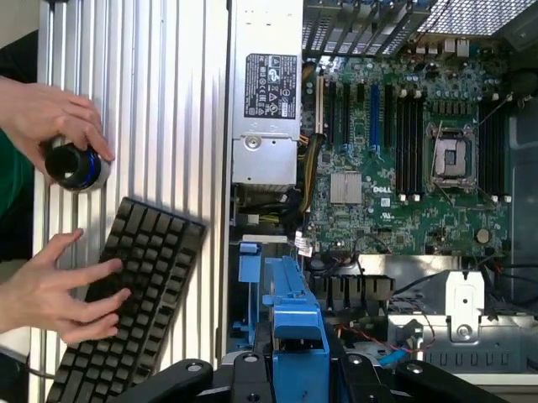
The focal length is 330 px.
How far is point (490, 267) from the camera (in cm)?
48.8
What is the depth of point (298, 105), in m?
0.325
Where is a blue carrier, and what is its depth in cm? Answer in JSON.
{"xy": [296, 332], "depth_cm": 12.2}
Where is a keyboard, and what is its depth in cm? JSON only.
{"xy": [129, 304], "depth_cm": 44.7}
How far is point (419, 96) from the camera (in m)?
0.463
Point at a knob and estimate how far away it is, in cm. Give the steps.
Position in the image: (71, 164)
Edge pixels: (69, 190), (81, 150)
Span in pixels = √((81 - 69)² + (190 - 150)²) = 42 px
Real span ≈ 5.5 cm
Depth = focal length × real span / span in pixels = 330 × 5.5 / 42 = 43.2 cm
